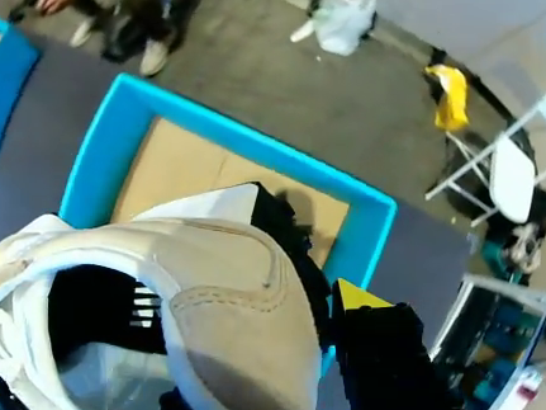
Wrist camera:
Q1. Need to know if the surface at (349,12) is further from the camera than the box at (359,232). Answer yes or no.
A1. yes

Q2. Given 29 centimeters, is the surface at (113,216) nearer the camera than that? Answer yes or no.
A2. no

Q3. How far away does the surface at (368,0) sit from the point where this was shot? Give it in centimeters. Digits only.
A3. 91

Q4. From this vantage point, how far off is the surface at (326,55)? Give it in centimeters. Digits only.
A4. 122

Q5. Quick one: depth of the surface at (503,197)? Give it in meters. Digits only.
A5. 0.85

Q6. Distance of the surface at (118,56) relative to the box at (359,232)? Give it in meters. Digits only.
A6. 1.52

